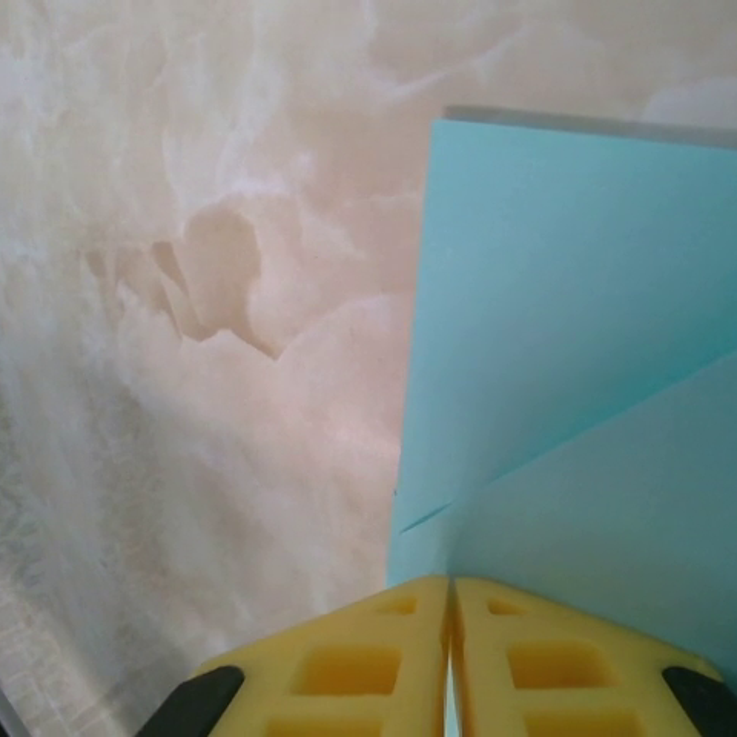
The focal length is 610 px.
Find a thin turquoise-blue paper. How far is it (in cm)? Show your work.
Position in the image: (676, 399)
Edge pixels: (662, 635), (712, 149)
Size in pixels = √((712 - 662)² + (635 - 149)²) = 489 px
True size ≈ 5.3 cm
Depth = focal length · true size / size in pixels = 610 · 5.3 / 489 = 6.6 cm
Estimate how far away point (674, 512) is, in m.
0.066
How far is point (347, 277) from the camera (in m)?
0.095
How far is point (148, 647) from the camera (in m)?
0.183
